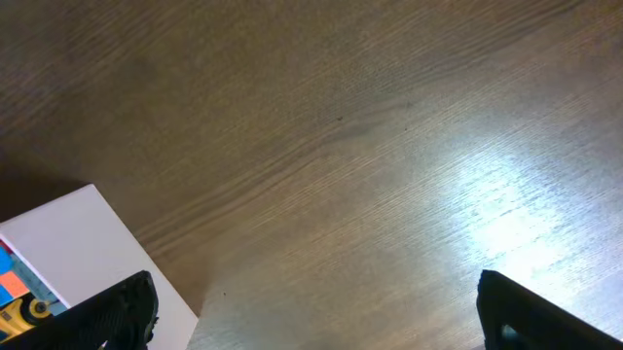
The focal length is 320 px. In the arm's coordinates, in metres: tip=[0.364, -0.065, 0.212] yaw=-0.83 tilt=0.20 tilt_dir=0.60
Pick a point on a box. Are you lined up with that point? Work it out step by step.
Box: pixel (70, 238)
Spot straight below the gripper: (303, 156)
Error right in the picture ≈ -0.193 m
Error up in the picture ≈ -0.058 m
Picture right, in the arm's axes = (cos(yaw), sin(yaw)) = (cos(-0.83), sin(-0.83)) = (0.675, -0.738)
Picture up, in the arm's axes = (-sin(yaw), cos(yaw)) = (0.738, 0.675)
Move = error right × picture right + error up × picture up = -0.193 × (0.675, -0.738) + (-0.058) × (0.738, 0.675) = (-0.173, 0.103) m
Goal = tip + move = (0.364, -0.065) + (-0.173, 0.103) = (0.191, 0.038) m
Length of the move = √((-0.173)² + 0.103²) = 0.201 m
Lined up (within 0.02 m)? 0.201 ≥ 0.02, so no
